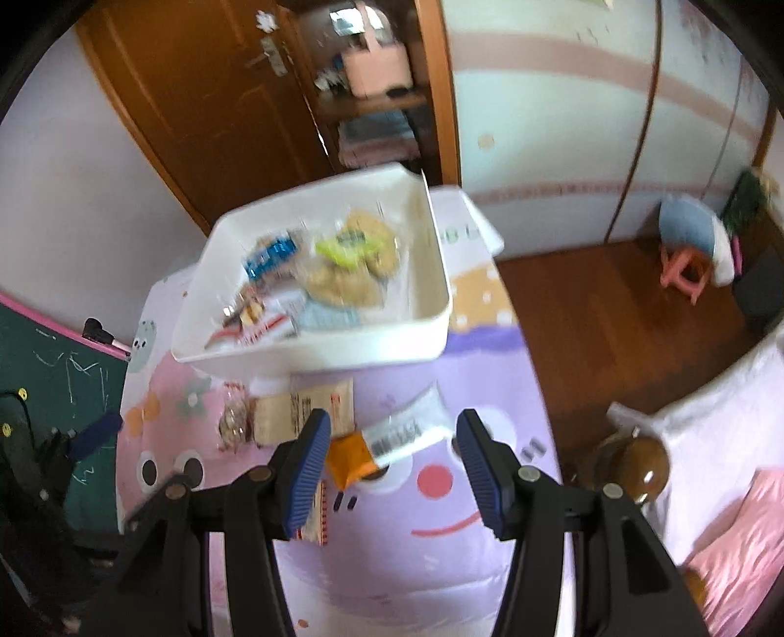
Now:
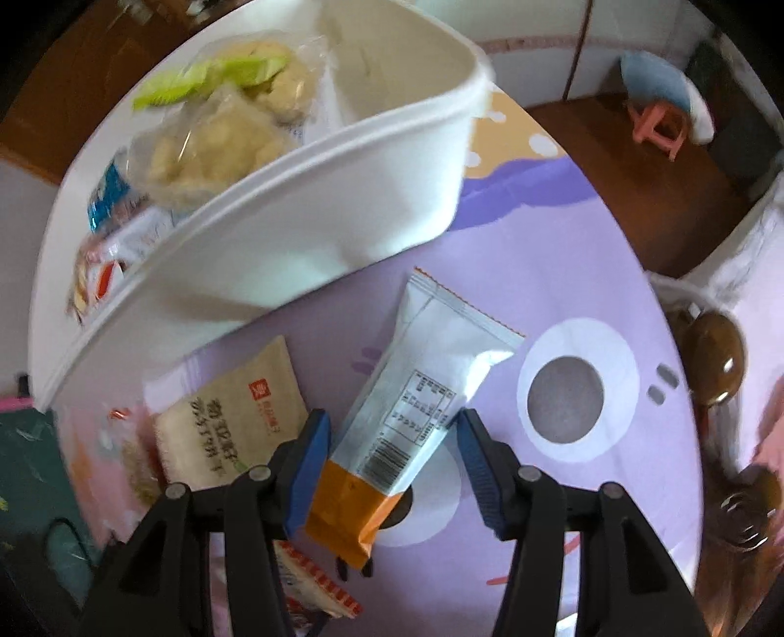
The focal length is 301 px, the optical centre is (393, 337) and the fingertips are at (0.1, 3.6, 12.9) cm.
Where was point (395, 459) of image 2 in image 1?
[386, 447]
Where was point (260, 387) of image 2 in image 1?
[336, 398]
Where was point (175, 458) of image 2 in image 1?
[264, 420]
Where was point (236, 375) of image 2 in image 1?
[324, 389]
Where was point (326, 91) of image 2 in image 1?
[403, 267]
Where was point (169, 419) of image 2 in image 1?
[269, 400]
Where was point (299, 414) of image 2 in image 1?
[350, 416]
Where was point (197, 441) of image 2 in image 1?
[288, 415]
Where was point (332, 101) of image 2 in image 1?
[405, 274]
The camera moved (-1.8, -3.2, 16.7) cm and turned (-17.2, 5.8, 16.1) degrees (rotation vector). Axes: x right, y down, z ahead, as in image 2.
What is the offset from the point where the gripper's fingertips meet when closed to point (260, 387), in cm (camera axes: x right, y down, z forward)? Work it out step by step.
Same point in image 1: (336, 398)
Lens distortion: small
Corrected for the turn = (336, 398) rotated by (17.2, -5.8, -16.1) degrees = (312, 326)
Disparity in y = 326 − 387 = -61 px
Pixels from centre = 326 − 337 = -11 px
Depth = (focal length × move down − pixels from centre × move ahead) ÷ disparity = (301 × (-3.2) − (-11) × 16.7) ÷ (-61) = (-963.2 − (-183.7)) ÷ (-61) = -779.5 ÷ (-61) = 12.8 cm
Right of the camera ≈ -6.1 cm
Down from the camera ≈ 2.3 cm
From the fingertips = (right, down, depth) − fingertips = (-6.1, 2.3, 12.8) − (0.1, 3.6, 12.9) = (-6.2, -1.3, -0.1) cm
Between the fingers? no
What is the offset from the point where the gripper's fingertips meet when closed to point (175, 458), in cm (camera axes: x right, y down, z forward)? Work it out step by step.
Same point in image 1: (264, 420)
Lens distortion: too large to triangulate
Depth by eye ≈ 13.4 cm
Right of the camera ≈ -13.1 cm
Down from the camera ≈ 7.3 cm
From the fingertips = (right, down, depth) − fingertips = (-13.1, 7.3, 13.4) − (0.1, 3.6, 12.9) = (-13.2, 3.7, 0.5) cm
Between the fingers? no
